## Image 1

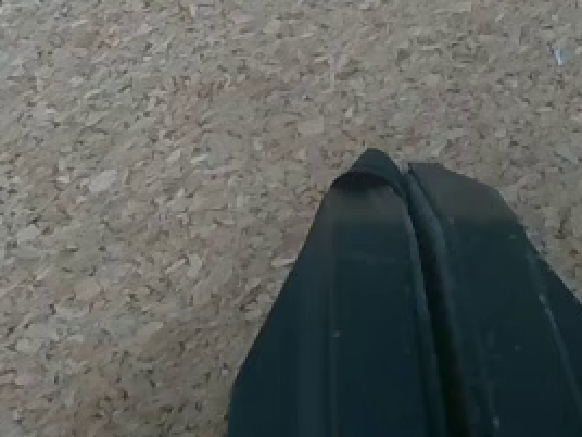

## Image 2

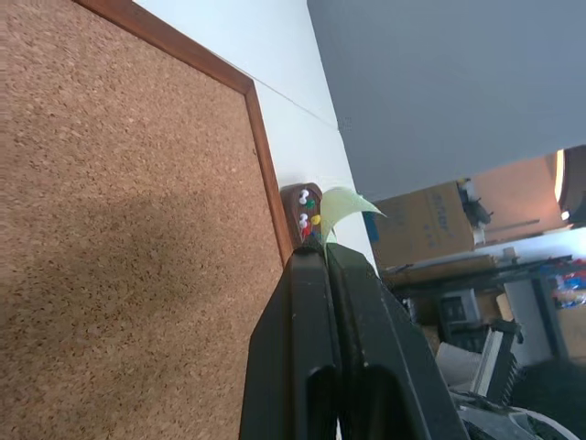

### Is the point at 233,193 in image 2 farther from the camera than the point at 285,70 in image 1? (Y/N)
Y

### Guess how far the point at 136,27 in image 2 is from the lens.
about 7.1 inches

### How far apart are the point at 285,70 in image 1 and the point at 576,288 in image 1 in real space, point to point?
about 1.9 inches

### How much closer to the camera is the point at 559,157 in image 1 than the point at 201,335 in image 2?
2.4 inches

